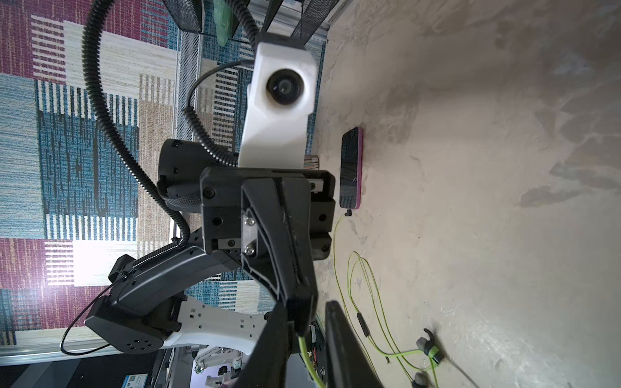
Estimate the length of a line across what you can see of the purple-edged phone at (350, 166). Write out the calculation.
Physical size ≈ 14.9 cm
Edge pixels: (349, 208), (352, 129)
Size in the image = sqrt((352 - 349)^2 + (208 - 129)^2) = 79 px
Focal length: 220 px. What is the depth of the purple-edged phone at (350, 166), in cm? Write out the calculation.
Depth = focal length * physical size / size in the image = 220 * 14.9 / 79 = 41.5 cm
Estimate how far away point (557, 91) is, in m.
0.164
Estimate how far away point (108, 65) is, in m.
0.577
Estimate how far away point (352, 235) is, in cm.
42.6
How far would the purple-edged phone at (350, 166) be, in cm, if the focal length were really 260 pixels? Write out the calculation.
Depth = focal length * physical size / size in the image = 260 * 14.9 / 79 = 49.0 cm
